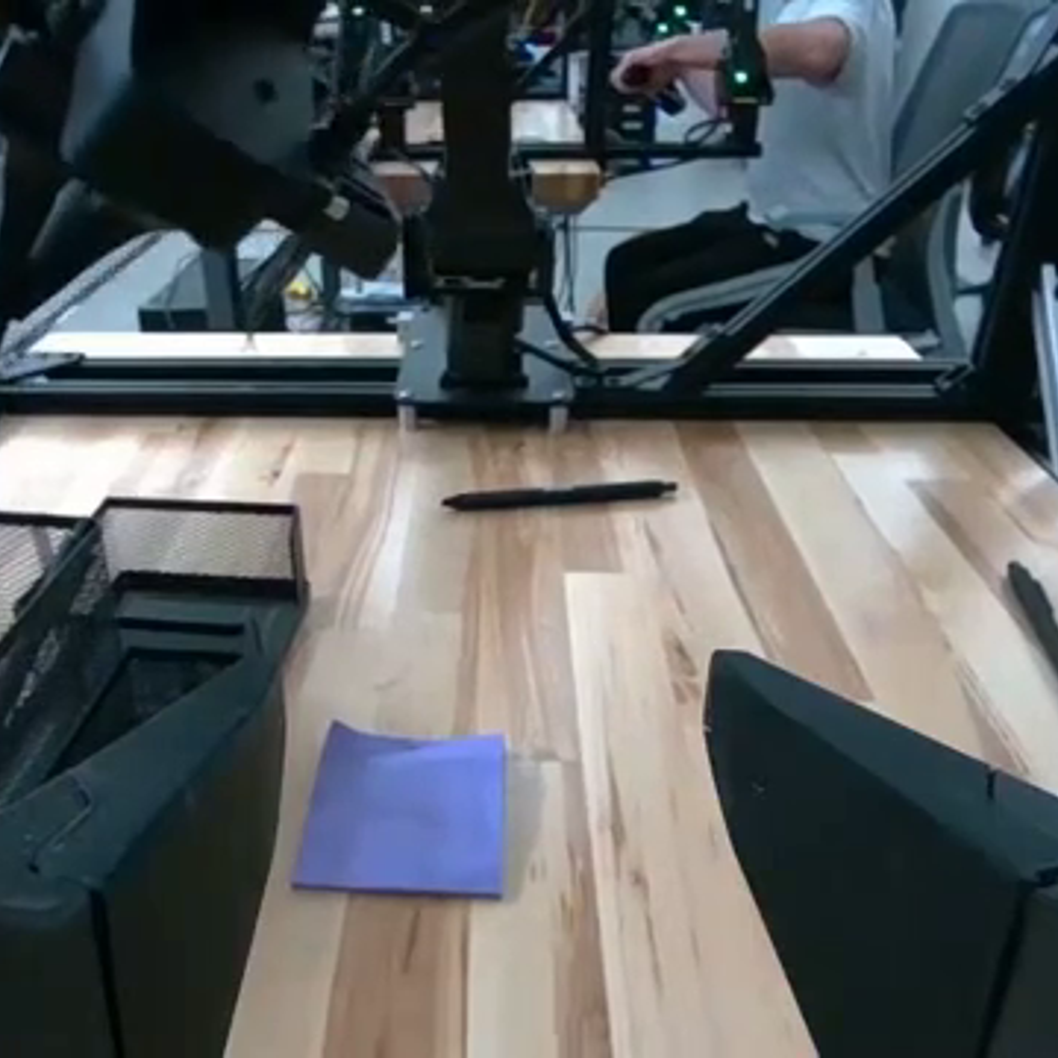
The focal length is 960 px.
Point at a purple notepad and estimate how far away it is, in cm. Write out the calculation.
Location: (404, 833)
Opposite edges: (312, 805), (502, 819)
Size in the image = sqrt((502 - 312)**2 + (819 - 805)**2) = 191 px
Physical size ~ 7.6 cm
Distance from the camera = focal length * physical size / size in the image = 960 * 7.6 / 191 = 38.2 cm
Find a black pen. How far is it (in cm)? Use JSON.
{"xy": [1024, 586], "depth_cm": 49.3}
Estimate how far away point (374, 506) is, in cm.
58.9
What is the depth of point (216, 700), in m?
0.092
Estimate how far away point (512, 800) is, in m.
0.382
